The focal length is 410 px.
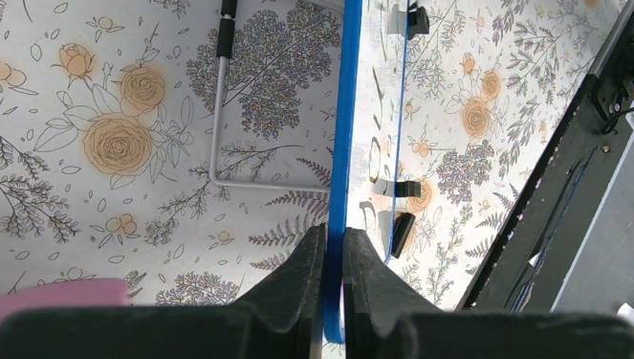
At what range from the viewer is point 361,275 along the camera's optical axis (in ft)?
0.31

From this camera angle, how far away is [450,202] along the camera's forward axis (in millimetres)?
403

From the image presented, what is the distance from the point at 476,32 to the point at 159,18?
300mm

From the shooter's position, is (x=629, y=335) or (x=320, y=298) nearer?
(x=629, y=335)

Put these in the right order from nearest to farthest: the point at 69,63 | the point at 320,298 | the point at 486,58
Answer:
the point at 320,298, the point at 69,63, the point at 486,58

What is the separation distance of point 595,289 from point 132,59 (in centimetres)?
59.5

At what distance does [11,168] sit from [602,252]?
0.64m

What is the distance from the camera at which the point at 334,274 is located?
11.9 centimetres

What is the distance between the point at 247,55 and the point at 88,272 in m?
0.18

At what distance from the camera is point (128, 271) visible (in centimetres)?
27.9

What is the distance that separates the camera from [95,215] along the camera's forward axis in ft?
0.89

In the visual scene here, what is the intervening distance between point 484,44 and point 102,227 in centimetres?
38.3

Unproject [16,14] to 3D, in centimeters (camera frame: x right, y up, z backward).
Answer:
(-17.2, 9.5, -24.9)

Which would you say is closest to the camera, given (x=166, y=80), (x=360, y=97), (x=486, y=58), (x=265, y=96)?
(x=360, y=97)

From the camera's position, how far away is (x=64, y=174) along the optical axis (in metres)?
0.26

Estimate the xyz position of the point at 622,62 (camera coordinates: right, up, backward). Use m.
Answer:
(0.404, 0.155, -0.514)

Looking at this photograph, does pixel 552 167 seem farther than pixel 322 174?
Yes

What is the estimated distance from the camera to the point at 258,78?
311mm

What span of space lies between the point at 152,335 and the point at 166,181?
0.27 metres

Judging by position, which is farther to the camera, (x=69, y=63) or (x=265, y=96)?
(x=265, y=96)

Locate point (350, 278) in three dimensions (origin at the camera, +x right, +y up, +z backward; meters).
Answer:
(0.008, -0.022, -0.092)

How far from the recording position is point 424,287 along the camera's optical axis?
392 millimetres

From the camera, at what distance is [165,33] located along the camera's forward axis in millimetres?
283
